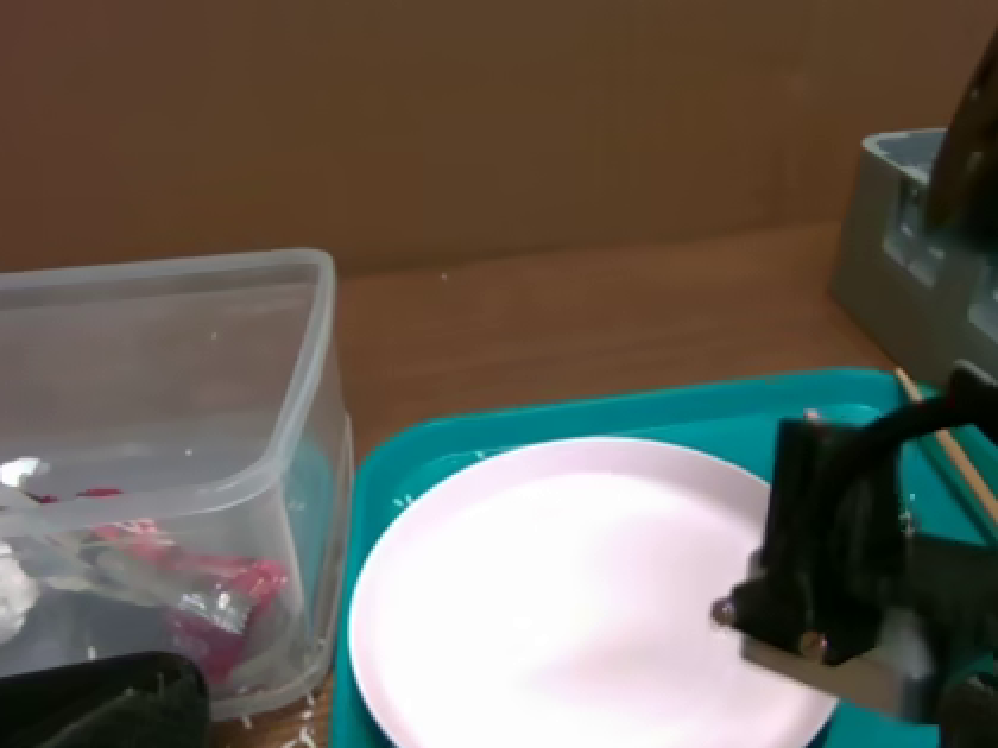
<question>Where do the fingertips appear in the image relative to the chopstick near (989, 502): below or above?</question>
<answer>The fingertips appear below the chopstick near (989, 502) in the image.</answer>
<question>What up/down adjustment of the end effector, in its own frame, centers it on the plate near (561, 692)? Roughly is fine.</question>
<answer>Go 5 inches down.</answer>
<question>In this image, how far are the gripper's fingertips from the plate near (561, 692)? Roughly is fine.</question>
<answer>Around 7 inches to the plate near (561, 692).</answer>
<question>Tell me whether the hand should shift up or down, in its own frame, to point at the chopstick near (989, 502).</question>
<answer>It's down.</answer>
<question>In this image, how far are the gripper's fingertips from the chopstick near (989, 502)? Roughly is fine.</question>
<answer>Around 12 inches to the chopstick near (989, 502).</answer>
